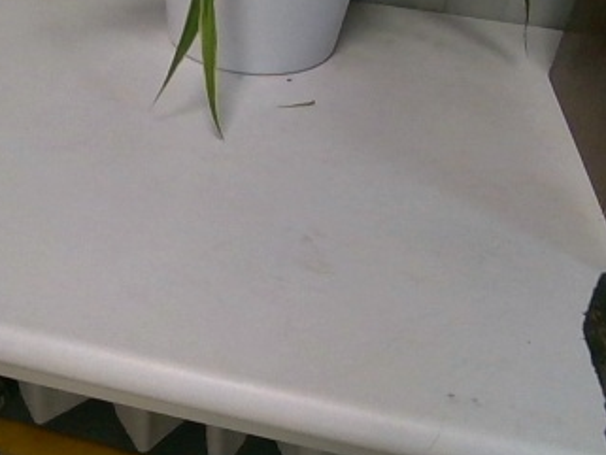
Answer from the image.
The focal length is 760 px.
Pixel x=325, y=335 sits 37.8 cm from the camera.
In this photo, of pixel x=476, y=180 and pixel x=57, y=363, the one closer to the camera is pixel x=57, y=363.
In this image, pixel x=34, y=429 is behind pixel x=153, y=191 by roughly 68.0 cm.
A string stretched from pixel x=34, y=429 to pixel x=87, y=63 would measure 75.4 cm.
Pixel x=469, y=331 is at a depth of 39.5 cm.
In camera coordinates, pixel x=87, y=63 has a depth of 55.9 cm.
